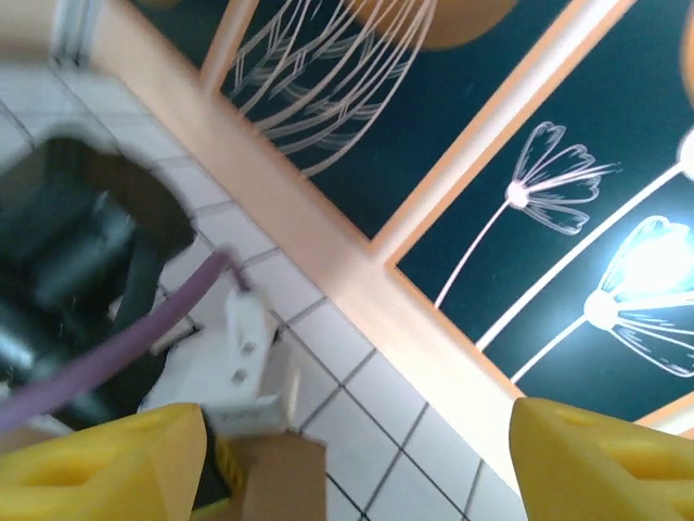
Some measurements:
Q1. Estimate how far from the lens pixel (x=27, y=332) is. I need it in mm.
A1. 193

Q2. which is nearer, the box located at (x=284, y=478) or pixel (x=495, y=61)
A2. box located at (x=284, y=478)

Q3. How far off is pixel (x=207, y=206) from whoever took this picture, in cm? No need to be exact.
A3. 60

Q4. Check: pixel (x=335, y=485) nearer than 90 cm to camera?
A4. yep

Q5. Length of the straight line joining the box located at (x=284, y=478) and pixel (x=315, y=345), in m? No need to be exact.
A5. 0.30

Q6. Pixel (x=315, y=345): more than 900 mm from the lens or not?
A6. nope

